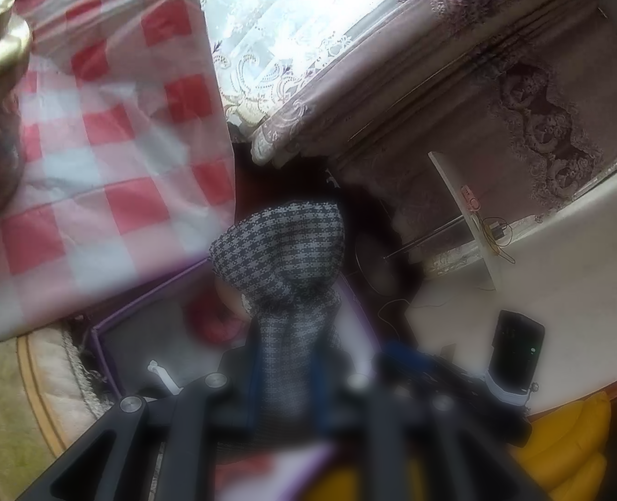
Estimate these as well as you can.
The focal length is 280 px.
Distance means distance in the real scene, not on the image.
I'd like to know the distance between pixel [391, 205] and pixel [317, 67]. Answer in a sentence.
It's about 107.7 cm.
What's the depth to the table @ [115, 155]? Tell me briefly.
About 23.4 cm.
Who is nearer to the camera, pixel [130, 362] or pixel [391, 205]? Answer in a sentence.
Pixel [130, 362] is closer to the camera.
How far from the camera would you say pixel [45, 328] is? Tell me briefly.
Around 14.4 cm.
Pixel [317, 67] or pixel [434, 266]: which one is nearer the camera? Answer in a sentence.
I'd say pixel [317, 67].
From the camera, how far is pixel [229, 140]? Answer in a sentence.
I'd say 32.4 cm.
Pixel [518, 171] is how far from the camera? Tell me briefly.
Estimated at 127.2 cm.
